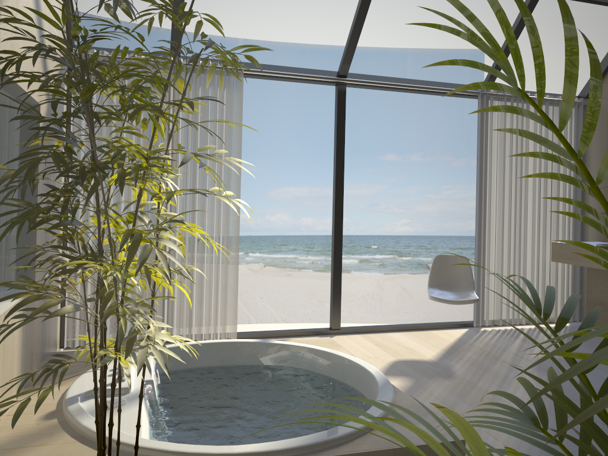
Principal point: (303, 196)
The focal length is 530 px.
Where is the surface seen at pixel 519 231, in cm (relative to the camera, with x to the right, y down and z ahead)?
(192, 31, 467)

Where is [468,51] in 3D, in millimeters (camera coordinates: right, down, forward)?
(4659, -4101, 14916)

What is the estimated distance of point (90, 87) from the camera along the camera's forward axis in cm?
115

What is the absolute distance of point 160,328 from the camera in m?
3.79

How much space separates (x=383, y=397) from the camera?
249 centimetres

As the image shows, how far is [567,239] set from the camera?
190 inches

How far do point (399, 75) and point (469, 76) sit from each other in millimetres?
1960

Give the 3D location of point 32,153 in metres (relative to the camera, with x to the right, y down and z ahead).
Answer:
(-0.54, -0.09, 1.05)

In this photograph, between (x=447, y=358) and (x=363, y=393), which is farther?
(x=447, y=358)

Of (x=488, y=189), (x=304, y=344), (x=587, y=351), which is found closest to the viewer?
(x=304, y=344)

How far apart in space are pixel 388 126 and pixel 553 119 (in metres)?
10.2

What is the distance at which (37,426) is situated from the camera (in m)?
2.16

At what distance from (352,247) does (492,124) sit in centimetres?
1050

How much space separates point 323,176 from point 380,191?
167cm

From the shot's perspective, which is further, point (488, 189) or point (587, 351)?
point (488, 189)

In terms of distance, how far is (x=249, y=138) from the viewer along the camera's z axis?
47.5 ft

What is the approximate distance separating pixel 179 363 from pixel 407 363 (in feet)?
4.93

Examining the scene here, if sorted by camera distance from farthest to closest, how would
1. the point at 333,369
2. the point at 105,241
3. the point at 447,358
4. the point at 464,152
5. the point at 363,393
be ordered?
the point at 464,152 → the point at 447,358 → the point at 333,369 → the point at 363,393 → the point at 105,241

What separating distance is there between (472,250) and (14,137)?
1392cm

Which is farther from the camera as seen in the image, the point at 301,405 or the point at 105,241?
the point at 301,405

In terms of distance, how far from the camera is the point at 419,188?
14923 mm

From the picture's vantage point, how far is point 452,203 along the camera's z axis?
14888 mm

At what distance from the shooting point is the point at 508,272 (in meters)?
4.63
